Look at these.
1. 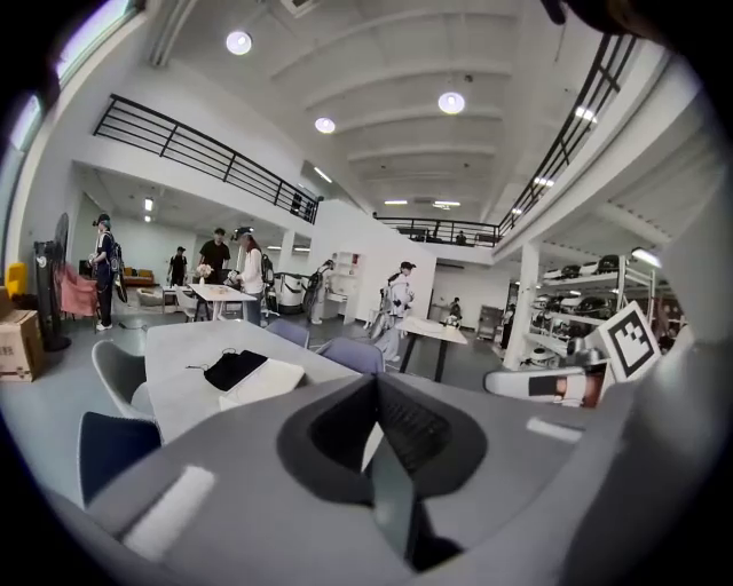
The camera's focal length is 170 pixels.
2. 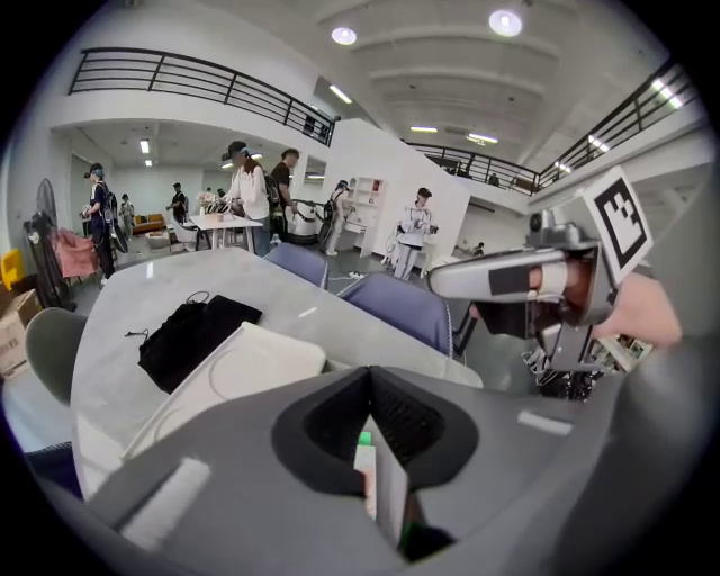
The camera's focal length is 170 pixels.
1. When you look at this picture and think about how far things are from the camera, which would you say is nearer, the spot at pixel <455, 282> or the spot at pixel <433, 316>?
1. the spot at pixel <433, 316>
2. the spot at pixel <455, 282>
2. the spot at pixel <455, 282>
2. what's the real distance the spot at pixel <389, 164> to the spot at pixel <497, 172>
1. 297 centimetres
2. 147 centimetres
1. 297 centimetres
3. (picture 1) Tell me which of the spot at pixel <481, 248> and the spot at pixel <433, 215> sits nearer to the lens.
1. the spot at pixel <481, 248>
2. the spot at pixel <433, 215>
1. the spot at pixel <481, 248>
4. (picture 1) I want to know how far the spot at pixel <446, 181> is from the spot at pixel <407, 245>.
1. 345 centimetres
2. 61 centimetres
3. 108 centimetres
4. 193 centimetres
1. 345 centimetres
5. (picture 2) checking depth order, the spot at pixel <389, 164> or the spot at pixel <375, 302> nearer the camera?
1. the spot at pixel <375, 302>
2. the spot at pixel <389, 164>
1. the spot at pixel <375, 302>
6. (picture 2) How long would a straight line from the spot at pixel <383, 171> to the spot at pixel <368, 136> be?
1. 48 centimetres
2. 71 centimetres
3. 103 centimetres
3. 103 centimetres
